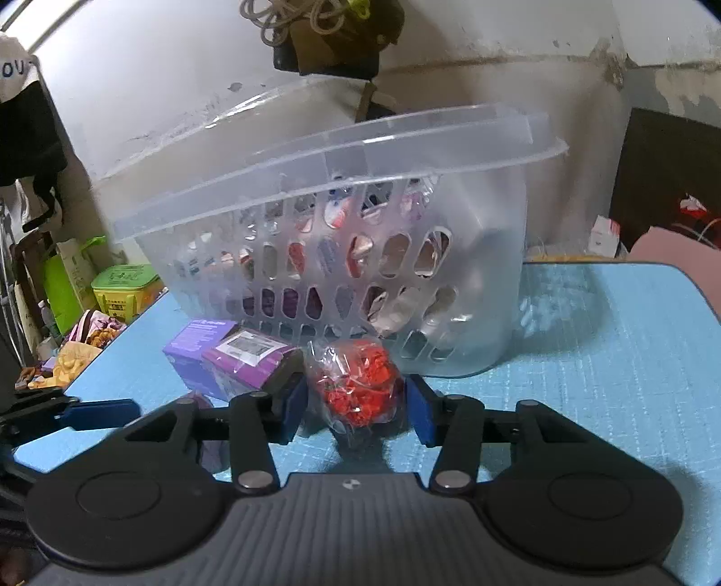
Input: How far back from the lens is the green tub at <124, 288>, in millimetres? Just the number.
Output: 857
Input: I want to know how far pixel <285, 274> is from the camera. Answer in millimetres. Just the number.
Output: 168
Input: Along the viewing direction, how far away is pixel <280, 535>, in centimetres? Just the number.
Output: 4.2
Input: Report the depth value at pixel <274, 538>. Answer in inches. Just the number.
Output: 1.6
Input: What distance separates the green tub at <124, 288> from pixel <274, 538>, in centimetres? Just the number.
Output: 108.3
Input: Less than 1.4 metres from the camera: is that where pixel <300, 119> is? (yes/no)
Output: Yes
